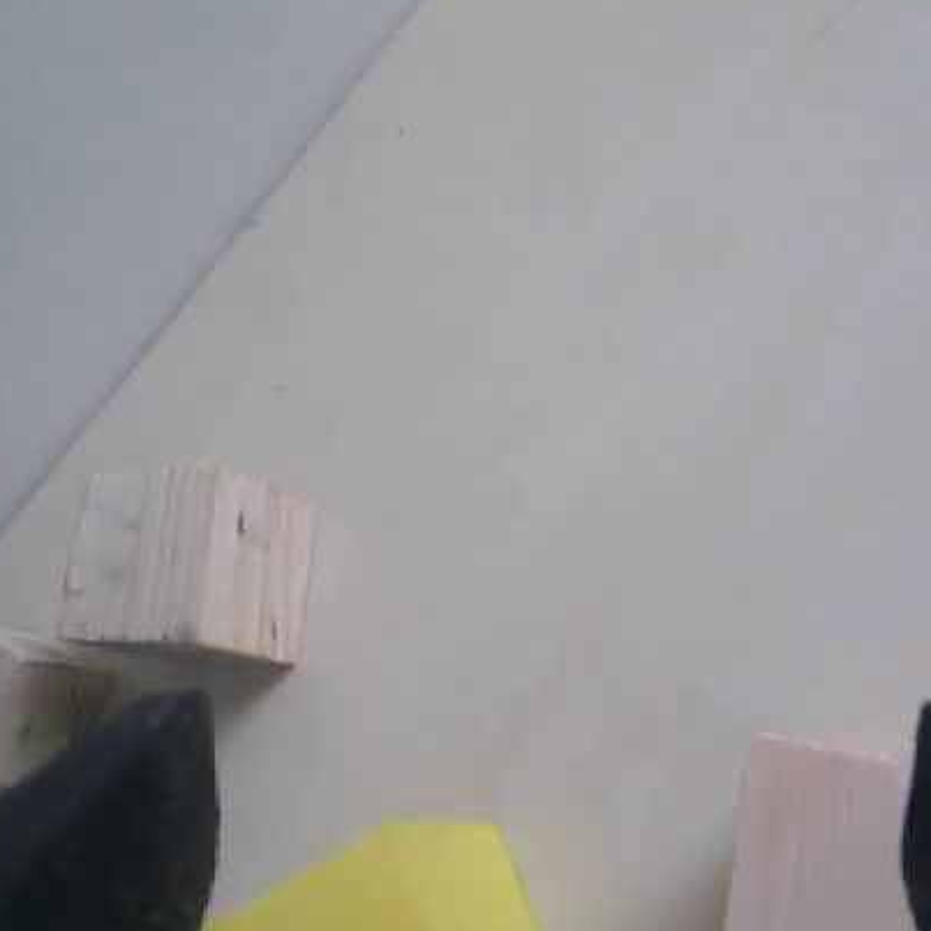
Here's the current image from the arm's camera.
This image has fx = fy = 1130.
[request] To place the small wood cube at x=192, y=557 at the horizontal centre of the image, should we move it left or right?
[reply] Right.
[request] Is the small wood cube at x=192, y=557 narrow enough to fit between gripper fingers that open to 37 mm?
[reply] No.
